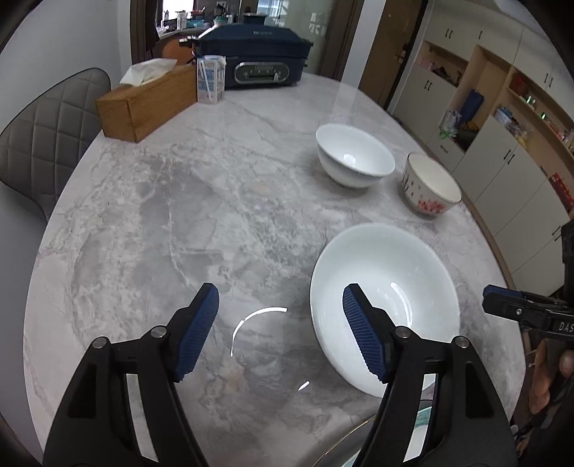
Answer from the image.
**Is the smaller white bowl near (353, 155) nearer than 0.7 m to the camera or not?**
yes

**camera to the large shallow white bowl near (387, 287) distance pls
Round it.**
about 0.22 m

**Who's closer to the camera, the small carton near (211, 79) or the wooden tissue box near (144, 101)?**
the wooden tissue box

**Checking: how far is the marble table near (179, 216) from my camera right now? Round it.**
about 0.25 m

**What depth would a depth sensor at the camera report for the point at (432, 267)? Round it.**
about 0.21 m

**What distance is there between the dark blue appliance near (258, 61) and the point at (437, 144)? Round it.**
about 2.64 m

**From this vantage point, how far off is the dark blue appliance near (258, 61)? Round it.**
about 0.44 m

